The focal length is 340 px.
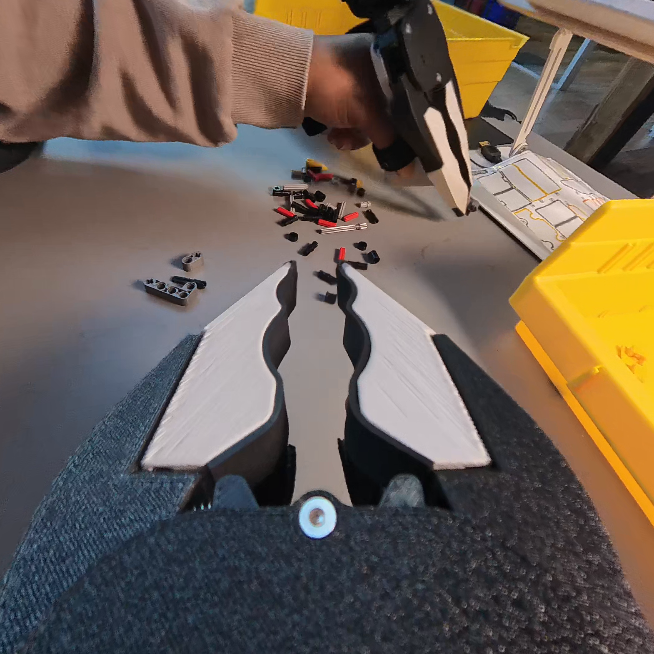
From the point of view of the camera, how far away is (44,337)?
188 millimetres

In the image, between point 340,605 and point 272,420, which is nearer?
point 340,605

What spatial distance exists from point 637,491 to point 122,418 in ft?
0.820

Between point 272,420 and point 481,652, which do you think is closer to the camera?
point 481,652

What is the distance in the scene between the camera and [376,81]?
0.233 meters

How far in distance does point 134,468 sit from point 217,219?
0.240 meters

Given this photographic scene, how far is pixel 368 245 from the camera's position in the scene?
11.04 inches

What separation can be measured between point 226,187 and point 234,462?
283mm

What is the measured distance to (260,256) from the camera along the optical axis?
0.827 feet

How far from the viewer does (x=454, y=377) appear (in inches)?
3.28

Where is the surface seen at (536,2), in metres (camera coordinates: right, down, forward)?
(0.173, -0.268, 0.258)

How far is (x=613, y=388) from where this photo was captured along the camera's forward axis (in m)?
0.175

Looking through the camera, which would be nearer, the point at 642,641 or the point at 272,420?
the point at 642,641

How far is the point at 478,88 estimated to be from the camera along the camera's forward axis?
1.419 ft

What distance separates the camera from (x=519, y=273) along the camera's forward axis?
29.1 cm

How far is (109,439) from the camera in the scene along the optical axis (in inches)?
2.69

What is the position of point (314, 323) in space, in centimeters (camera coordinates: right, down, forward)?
(-0.8, -0.4, 22.6)

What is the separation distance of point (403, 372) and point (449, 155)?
0.769 ft

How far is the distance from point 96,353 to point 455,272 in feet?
0.855

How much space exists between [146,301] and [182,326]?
0.101 feet

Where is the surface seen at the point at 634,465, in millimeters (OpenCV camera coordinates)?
(150, 66, 173)
